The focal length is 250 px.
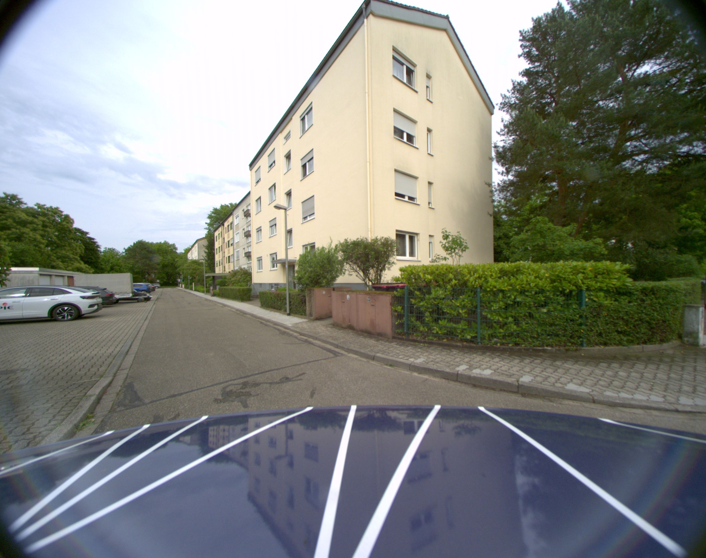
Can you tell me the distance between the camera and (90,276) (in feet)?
61.2

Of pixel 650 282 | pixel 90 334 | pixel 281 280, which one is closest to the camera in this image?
pixel 90 334

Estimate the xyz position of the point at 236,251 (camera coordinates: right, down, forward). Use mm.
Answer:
(-18772, -4835, 39405)

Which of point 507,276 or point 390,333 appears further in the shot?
point 390,333

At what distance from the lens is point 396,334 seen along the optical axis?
5.84m

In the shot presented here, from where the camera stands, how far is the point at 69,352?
6388 mm

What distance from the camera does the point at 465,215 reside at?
14804 millimetres

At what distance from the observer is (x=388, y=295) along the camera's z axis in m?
6.63

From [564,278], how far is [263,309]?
40.6 ft

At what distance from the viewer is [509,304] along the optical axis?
4.67 m

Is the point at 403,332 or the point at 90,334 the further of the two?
the point at 90,334

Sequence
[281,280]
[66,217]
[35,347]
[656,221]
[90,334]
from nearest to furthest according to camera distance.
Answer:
[35,347], [90,334], [656,221], [281,280], [66,217]

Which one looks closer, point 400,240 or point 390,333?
point 390,333

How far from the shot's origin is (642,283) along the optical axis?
11.7 meters

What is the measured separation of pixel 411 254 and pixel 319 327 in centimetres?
691

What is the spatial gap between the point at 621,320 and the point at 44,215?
58074mm

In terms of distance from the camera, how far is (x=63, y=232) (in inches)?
1521

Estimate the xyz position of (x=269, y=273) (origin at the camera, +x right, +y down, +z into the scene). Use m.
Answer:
(-7.17, -0.74, 21.00)

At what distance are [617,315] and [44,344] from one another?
1416cm

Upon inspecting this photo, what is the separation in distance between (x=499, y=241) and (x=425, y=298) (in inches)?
1195

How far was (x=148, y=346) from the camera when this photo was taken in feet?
22.0

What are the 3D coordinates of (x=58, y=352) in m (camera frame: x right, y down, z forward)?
(-7.62, 1.83, 6.39)

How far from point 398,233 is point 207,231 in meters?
64.2
